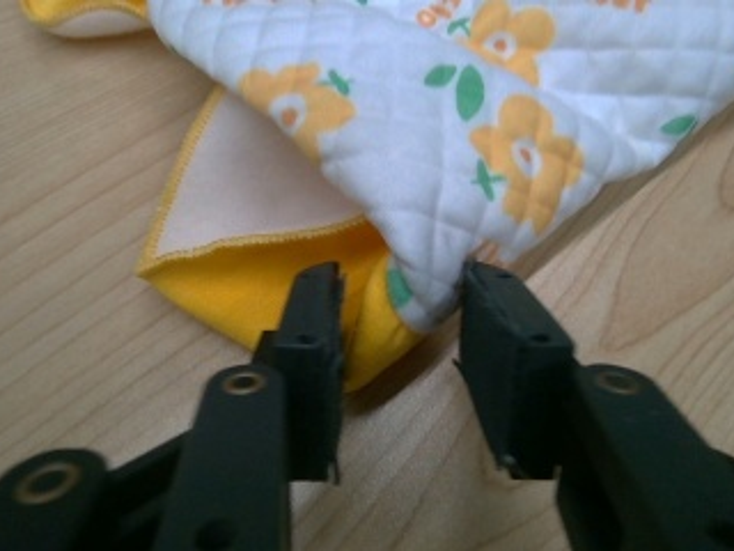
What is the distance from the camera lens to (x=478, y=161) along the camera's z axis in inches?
3.56

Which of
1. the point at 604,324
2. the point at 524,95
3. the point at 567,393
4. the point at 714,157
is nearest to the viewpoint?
the point at 567,393

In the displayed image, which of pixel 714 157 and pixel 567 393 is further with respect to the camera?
pixel 714 157

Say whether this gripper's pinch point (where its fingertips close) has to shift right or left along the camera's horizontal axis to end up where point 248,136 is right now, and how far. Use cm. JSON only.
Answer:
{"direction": "left", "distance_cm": 3.2}

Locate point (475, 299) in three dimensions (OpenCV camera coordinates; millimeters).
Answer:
(18, 4, 85)

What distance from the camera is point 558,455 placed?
7.5 cm

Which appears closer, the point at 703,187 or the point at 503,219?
the point at 503,219

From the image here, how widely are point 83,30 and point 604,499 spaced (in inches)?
7.54

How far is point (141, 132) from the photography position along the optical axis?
14.9cm

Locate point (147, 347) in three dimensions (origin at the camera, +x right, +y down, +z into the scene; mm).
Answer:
(-53, 18, 119)

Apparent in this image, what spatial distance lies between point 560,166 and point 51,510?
103mm

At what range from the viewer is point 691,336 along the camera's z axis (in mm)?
121

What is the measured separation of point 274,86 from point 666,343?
4.17 inches

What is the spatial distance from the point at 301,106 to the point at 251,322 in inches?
1.64

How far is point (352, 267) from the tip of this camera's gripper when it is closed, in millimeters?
18

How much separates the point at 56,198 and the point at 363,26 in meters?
0.100

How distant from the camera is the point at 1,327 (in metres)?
0.121

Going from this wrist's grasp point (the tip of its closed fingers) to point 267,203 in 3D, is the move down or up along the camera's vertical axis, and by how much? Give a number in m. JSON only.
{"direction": "up", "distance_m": 0.023}

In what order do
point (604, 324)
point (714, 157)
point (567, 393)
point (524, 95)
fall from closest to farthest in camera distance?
point (567, 393)
point (524, 95)
point (604, 324)
point (714, 157)

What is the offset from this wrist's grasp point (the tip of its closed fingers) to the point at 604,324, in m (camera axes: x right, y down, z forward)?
(0.051, 0.004, 0.008)

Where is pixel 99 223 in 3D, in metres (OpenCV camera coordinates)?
(-0.074, -0.014, 0.134)

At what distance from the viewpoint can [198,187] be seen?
0.109 meters

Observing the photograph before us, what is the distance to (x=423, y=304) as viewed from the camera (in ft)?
0.291

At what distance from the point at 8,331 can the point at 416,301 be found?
104 millimetres

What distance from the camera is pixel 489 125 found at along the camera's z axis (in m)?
0.094

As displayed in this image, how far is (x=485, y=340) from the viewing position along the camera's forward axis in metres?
0.082

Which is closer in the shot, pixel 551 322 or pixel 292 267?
pixel 551 322
